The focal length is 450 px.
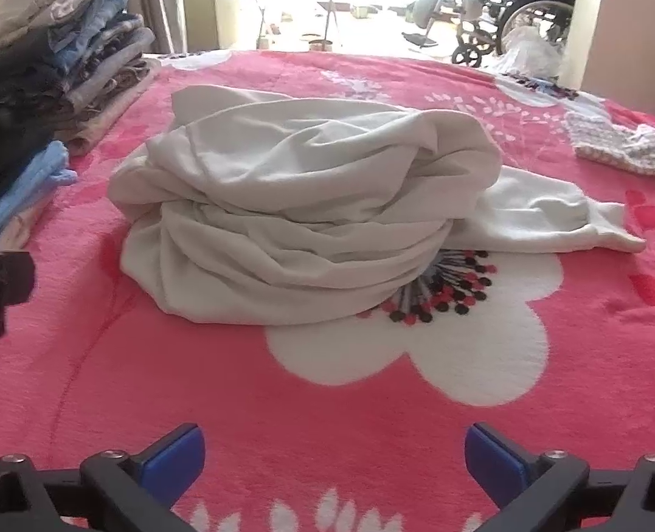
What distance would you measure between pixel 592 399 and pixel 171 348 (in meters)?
0.27

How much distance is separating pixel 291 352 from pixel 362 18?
286.9 cm

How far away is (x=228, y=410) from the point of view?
0.24 m

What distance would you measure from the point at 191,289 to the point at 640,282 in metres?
0.36

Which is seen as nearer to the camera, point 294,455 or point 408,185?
point 294,455

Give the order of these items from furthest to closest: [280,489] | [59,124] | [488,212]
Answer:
[59,124] → [488,212] → [280,489]

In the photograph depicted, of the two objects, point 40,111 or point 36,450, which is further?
point 40,111

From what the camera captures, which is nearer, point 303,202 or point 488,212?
point 303,202

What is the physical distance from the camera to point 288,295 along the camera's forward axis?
282 millimetres

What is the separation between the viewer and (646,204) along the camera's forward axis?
0.41 meters

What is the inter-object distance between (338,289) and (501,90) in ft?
1.57

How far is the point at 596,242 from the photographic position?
0.34 meters

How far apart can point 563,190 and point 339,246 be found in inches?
10.05

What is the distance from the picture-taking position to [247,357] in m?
0.27

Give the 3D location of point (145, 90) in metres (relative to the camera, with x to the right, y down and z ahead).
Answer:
(-0.265, -0.264, 0.599)

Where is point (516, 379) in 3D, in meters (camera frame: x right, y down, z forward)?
(0.115, 0.066, 0.253)

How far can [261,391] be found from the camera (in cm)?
25.1

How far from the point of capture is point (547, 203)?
37.8cm

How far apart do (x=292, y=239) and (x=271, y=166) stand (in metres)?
0.06

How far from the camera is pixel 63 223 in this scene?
38.2 centimetres

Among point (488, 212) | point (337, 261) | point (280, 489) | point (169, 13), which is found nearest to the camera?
point (280, 489)

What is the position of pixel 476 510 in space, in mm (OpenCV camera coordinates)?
(75, 121, 196)

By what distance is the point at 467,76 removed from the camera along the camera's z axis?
0.62 meters
